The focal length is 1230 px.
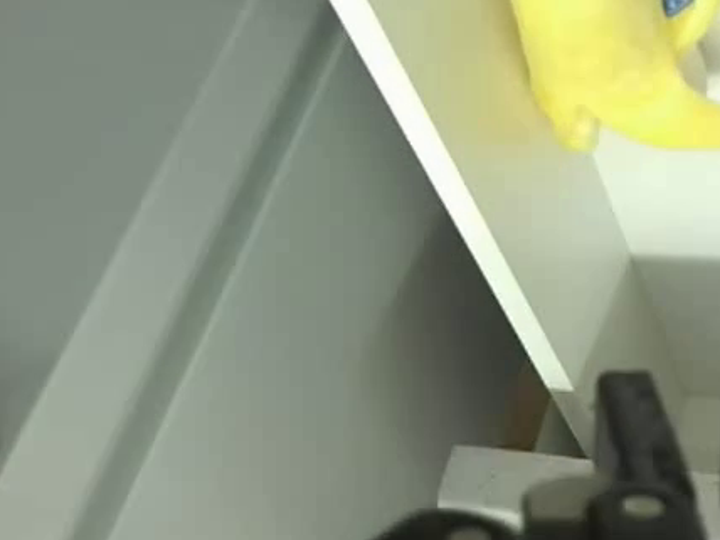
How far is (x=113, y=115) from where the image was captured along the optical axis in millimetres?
497

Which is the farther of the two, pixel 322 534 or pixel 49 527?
pixel 322 534

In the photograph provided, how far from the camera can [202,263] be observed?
474 mm

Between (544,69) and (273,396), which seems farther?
(273,396)

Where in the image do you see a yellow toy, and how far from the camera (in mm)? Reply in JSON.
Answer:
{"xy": [594, 15], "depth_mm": 390}

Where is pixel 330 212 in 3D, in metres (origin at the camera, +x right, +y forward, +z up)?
(-0.013, 0.552, 0.025)

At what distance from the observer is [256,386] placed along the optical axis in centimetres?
49.8

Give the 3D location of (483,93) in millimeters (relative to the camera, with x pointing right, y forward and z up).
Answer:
(41, 409, 59)

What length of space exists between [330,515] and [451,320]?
14.9cm

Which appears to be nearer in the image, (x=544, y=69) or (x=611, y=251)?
(x=544, y=69)

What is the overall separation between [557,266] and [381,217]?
0.144 metres

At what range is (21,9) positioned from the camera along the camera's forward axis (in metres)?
0.594

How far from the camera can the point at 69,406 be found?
16.40 inches

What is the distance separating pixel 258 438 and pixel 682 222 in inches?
8.00

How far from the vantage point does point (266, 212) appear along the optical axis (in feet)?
1.675

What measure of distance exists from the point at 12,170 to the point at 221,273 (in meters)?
0.099

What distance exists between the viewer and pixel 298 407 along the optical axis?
20.68 inches

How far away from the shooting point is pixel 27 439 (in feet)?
1.322
